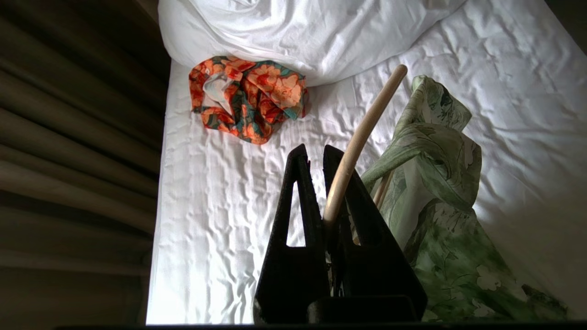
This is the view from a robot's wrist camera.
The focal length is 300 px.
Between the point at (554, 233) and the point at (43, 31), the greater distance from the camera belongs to the point at (43, 31).
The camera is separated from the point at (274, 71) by 82 cm.
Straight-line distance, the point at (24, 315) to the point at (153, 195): 71 cm.
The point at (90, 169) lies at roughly 139 cm from the camera.
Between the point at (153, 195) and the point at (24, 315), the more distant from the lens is the point at (153, 195).
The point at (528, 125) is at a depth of 60 cm.
